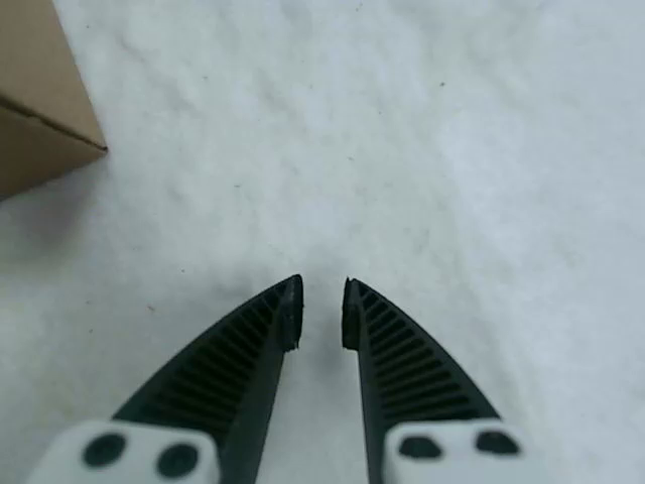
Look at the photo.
> I wonder if the point at <383, 162> is further away from the camera than the box at <41, 111>.
yep
> Report the depth value at the point at <438, 240>. (in cm)
I'd say 19.3 cm.
> What's the straight distance from the point at <235, 141> over to the box at <41, 111>? (in cm)
It comes to 7.2 cm.
> How much distance lies between the point at <262, 35> and the point at <206, 88>, point to point? (in cm)
Roughly 3.4 cm.
